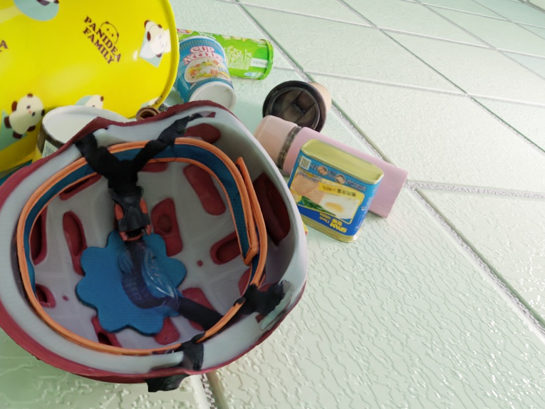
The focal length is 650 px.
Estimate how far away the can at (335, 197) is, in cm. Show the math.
Edge pixels: (290, 173), (369, 208)
Actual span parallel to the image plane ≈ 10.1 cm
Apparent span = √((369 - 290)² + (208 - 173)²) = 86 px
Distance from the camera = focal length × actual span / apparent span = 650 × 10.1 / 86 = 76.3 cm
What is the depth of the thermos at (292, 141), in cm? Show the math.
Edge pixels: (254, 132), (397, 195)
Actual span parallel to the image plane ≈ 20.4 cm
Apparent span = √((397 - 254)² + (195 - 132)²) = 156 px
Distance from the camera = focal length × actual span / apparent span = 650 × 20.4 / 156 = 85.0 cm
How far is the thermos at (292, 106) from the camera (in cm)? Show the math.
Edge pixels: (267, 93), (328, 110)
Actual span parallel to the image plane ≈ 9.3 cm
Apparent span = √((328 - 267)² + (110 - 93)²) = 63 px
Distance from the camera = focal length × actual span / apparent span = 650 × 9.3 / 63 = 96.0 cm
